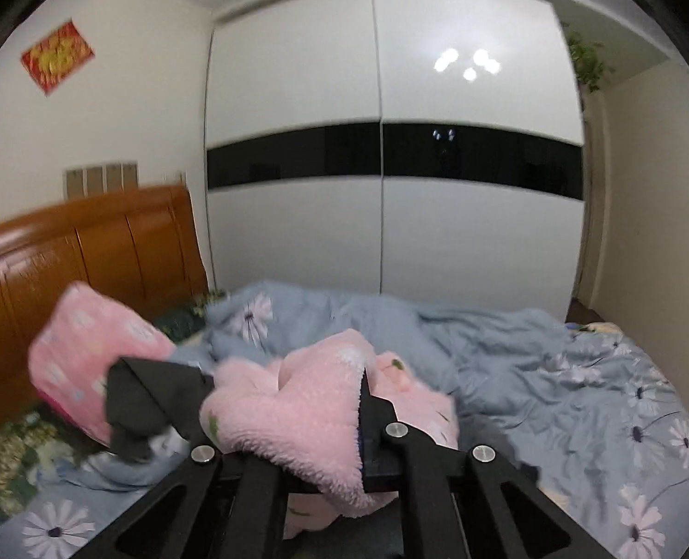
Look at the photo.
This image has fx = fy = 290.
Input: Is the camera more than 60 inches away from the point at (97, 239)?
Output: nope
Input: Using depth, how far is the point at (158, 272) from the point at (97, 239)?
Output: approximately 13.4 inches
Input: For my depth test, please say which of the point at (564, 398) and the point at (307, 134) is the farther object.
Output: the point at (307, 134)
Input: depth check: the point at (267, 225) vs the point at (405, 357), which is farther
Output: the point at (267, 225)
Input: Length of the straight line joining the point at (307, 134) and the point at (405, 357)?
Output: approximately 45.8 inches
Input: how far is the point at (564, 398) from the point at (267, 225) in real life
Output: approximately 57.2 inches
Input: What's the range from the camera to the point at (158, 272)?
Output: approximately 42.2 inches
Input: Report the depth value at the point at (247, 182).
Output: approximately 55.9 inches
